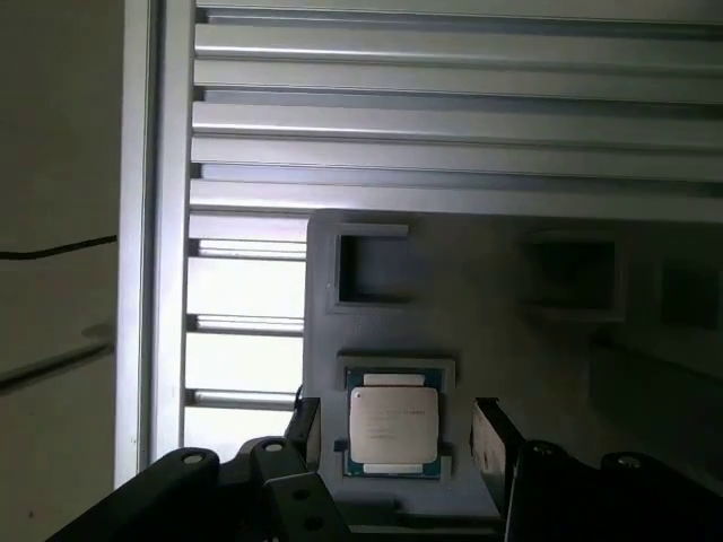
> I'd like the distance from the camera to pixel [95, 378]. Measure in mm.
1087 mm
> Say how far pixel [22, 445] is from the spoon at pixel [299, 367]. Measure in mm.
not in frame
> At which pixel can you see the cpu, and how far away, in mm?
[392, 427], 212 mm
